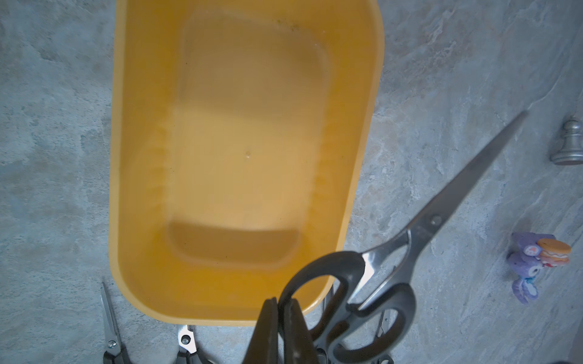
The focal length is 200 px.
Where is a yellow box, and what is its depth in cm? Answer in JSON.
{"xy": [246, 82], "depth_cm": 18.1}
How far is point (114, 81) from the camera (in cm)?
11.5
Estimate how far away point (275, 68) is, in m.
0.182
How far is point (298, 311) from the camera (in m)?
0.080
